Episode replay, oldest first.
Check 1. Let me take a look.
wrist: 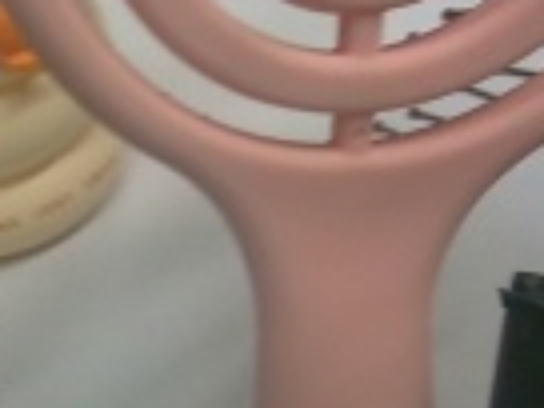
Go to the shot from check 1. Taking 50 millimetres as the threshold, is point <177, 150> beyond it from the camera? Yes.
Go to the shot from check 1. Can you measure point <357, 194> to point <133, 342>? 180 millimetres.
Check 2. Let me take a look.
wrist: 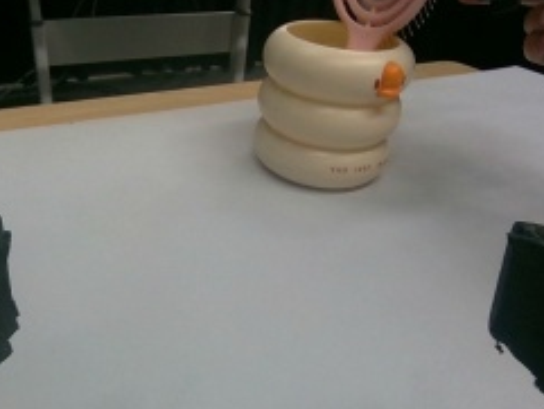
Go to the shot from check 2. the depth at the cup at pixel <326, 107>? 330 millimetres.
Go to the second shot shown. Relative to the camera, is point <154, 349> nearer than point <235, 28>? Yes.
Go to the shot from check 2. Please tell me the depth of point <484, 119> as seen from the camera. 527 millimetres.
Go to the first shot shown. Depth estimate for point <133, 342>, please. 264 millimetres.
